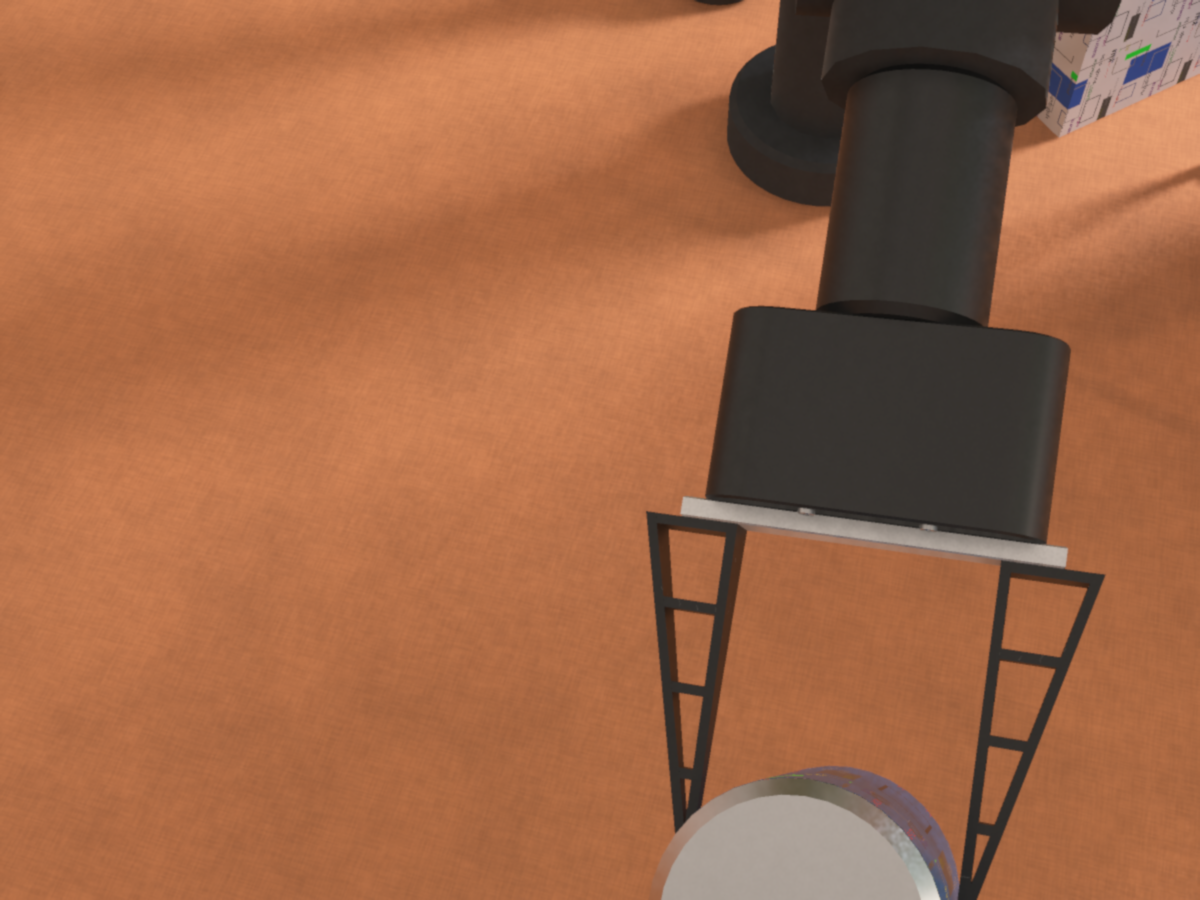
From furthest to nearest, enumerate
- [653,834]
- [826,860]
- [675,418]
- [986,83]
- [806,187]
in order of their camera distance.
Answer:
[806,187]
[675,418]
[653,834]
[986,83]
[826,860]

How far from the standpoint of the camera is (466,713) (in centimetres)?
70.7

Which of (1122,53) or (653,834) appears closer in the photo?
(653,834)

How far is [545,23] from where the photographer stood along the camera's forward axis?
3.185ft

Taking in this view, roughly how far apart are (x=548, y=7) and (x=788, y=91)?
0.21 metres

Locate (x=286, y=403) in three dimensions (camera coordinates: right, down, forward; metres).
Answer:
(-0.168, -0.025, 0.809)

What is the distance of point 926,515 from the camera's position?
41.3 cm

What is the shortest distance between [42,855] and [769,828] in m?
0.43

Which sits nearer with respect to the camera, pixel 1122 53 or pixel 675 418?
pixel 675 418

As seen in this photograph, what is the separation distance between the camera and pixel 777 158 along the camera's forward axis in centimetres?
85.6

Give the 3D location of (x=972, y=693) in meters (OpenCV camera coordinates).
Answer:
(0.174, 0.114, 0.707)

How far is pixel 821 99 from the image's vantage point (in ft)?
2.75

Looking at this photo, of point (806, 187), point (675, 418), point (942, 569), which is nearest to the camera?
point (942, 569)

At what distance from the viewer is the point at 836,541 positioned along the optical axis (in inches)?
17.34

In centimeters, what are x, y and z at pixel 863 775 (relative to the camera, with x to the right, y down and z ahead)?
(7.8, 9.6, 44.5)

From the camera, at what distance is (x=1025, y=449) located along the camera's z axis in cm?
41.0

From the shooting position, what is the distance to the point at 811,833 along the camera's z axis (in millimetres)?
371

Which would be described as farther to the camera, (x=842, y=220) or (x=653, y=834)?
(x=653, y=834)

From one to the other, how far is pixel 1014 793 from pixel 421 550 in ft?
1.33

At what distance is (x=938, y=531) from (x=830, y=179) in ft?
1.54

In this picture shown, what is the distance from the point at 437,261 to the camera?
0.86 meters

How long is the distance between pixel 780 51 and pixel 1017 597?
327 mm

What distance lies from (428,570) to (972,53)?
0.42 metres
